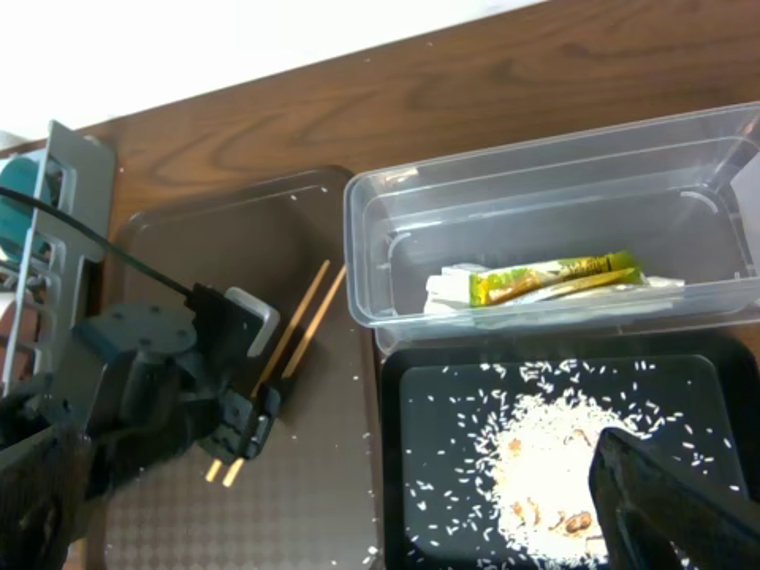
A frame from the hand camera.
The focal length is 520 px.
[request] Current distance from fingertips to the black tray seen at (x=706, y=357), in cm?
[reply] About 41.8 cm straight-line.
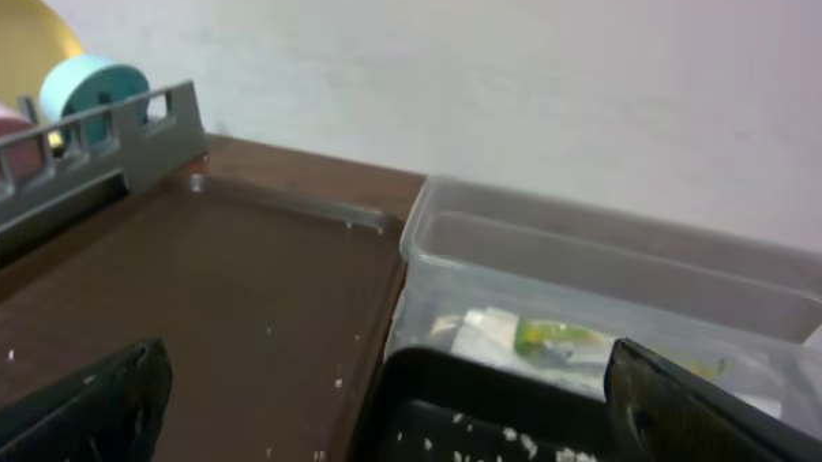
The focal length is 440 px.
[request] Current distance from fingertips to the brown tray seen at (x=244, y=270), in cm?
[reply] About 32.4 cm straight-line.
